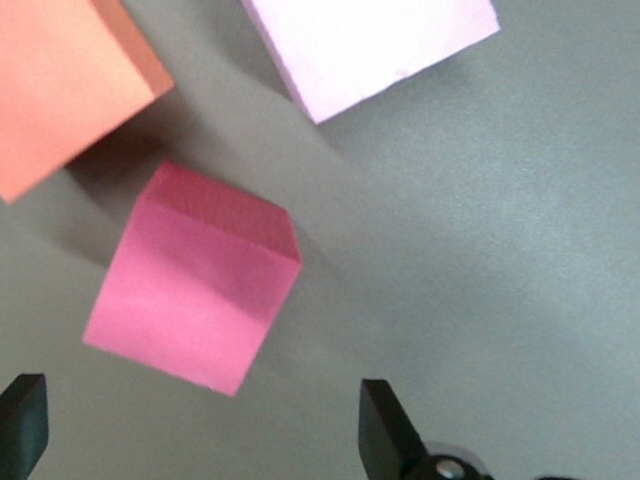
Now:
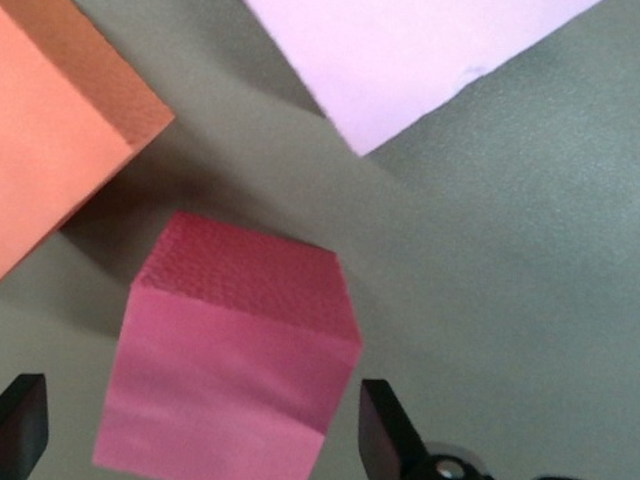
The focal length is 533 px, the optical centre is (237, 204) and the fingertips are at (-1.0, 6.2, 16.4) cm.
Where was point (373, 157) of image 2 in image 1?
[325, 136]
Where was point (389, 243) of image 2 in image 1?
[330, 208]
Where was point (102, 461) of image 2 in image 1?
[90, 340]
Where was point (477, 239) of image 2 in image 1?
[396, 212]
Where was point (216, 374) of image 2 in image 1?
[190, 275]
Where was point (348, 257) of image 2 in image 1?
[297, 215]
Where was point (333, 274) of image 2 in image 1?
[285, 223]
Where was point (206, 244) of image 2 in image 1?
[189, 185]
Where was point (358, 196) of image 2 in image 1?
[310, 167]
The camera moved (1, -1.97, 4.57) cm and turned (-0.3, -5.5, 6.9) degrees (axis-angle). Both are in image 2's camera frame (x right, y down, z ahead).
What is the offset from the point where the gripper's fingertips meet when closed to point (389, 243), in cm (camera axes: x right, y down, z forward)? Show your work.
Same point in image 1: (330, 208)
Lens distortion: small
Corrected for the turn = (330, 208) rotated by (0.3, 5.5, -6.9) degrees = (383, 191)
Shift in y = 191 − 243 = -52 px
Pixels from centre = 191 − 204 = -13 px
Depth = (focal length × move down − pixels from centre × move ahead) ÷ shift = (533 × (-1.97) − (-13) × 4.57) ÷ (-52) = (-1050.01 − (-59.41)) ÷ (-52) = -990.6 ÷ (-52) = 19.1 cm
Right of the camera = (x − centre x) × depth ÷ focal length = (389 − 237) × 19.1 ÷ 533 = 5.4 cm
Down from the camera = (y − centre y) × depth ÷ focal length = (243 − 204) × 19.1 ÷ 533 = 1.4 cm
Offset = (right, down, depth) − fingertips = (5.4, 1.4, 19.1) − (-1.0, 6.2, 16.4) = (6.4, -4.8, 2.7) cm
If I closed now, would that point be between the fingertips? no
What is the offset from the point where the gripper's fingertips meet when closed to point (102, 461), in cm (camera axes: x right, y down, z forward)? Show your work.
Same point in image 1: (90, 340)
Lens distortion: small
Corrected for the turn = (90, 340) rotated by (0.3, 5.5, -6.9) degrees = (161, 348)
Shift in y = 348 − 461 = -113 px
Pixels from centre = 348 − 204 = 144 px
Depth = (focal length × move down − pixels from centre × move ahead) ÷ shift = (533 × (-1.97) − 144 × 4.57) ÷ (-113) = (-1050.01 − 658.08) ÷ (-113) = -1708.09 ÷ (-113) = 15.1 cm
Right of the camera = (x − centre x) × depth ÷ focal length = (102 − 237) × 15.1 ÷ 533 = -3.8 cm
Down from the camera = (y − centre y) × depth ÷ focal length = (461 − 204) × 15.1 ÷ 533 = 7.3 cm
Offset = (right, down, depth) − fingertips = (-3.8, 7.3, 15.1) − (-1.0, 6.2, 16.4) = (-2.8, 1.1, -1.3) cm
If I closed now, would that point be between the fingertips? maybe
